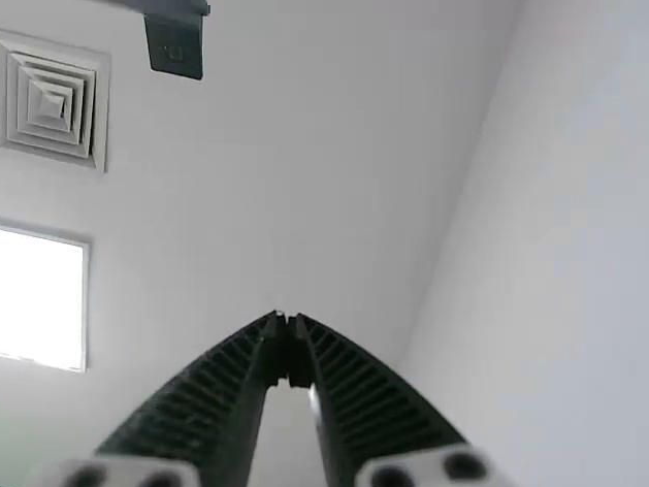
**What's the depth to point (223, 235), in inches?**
Depth: 46.9 in.

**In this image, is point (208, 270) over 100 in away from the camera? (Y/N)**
N.

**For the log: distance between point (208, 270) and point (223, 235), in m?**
I get 0.115 m.

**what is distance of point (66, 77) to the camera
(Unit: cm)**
Its depth is about 107.5 cm.

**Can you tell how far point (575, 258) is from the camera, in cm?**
I'd say 58.8 cm.

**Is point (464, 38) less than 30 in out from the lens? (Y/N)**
N.

